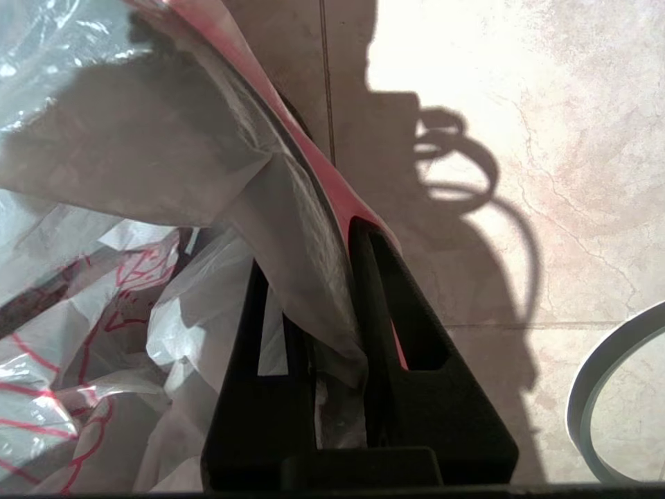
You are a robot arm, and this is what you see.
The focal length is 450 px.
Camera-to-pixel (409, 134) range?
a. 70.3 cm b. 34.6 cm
b.
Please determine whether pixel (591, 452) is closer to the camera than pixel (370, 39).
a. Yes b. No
b.
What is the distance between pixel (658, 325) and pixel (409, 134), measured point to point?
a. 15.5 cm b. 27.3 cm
b.
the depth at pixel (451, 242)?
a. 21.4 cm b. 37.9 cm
b.
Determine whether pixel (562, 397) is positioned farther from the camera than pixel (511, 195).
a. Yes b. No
a.
